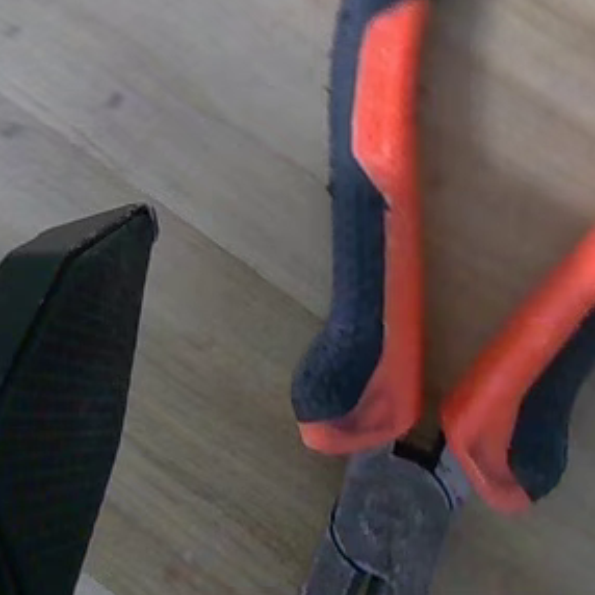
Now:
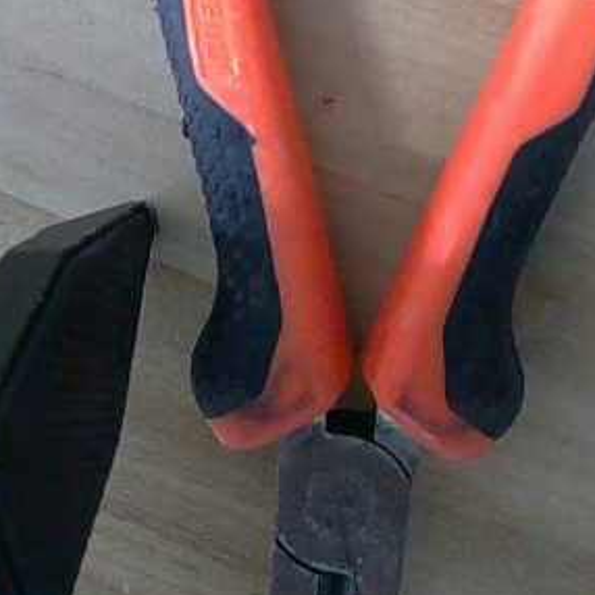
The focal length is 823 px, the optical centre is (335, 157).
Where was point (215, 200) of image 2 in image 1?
[344, 249]
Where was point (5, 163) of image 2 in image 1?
[165, 181]
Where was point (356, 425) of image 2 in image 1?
[418, 455]
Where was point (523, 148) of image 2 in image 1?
moved
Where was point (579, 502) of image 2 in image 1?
[580, 559]
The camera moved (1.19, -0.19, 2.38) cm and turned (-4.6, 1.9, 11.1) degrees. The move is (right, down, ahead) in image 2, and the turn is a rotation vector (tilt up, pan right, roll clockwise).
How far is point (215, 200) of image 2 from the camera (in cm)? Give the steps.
Same point in image 1: (344, 249)
Lens distortion: small
With the camera's turn undone = (344, 249) rotated by (4.6, -1.9, -11.1) degrees = (328, 182)
Parallax in x = 328 - 215 = 113 px
Pixels from centre = 328 - 335 = -7 px
Depth = (focal length · move right - pixels from centre · move ahead) / parallax = (823 · 1.19 - (-7) · 2.38) / 113 = (979.37 - (-16.66)) / 113 = 996.03 / 113 = 8.8 cm
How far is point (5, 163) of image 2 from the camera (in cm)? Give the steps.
Same point in image 1: (165, 181)
Lens distortion: small
With the camera's turn undone = (165, 181) rotated by (4.6, -1.9, -11.1) degrees = (138, 150)
Parallax in x = 138 - 5 = 133 px
Pixels from centre = 138 - 335 = -197 px
Depth = (focal length · move right - pixels from centre · move ahead) / parallax = (823 · 1.19 - (-197) · 2.38) / 133 = (979.37 - (-468.86)) / 133 = 1448.23 / 133 = 10.9 cm
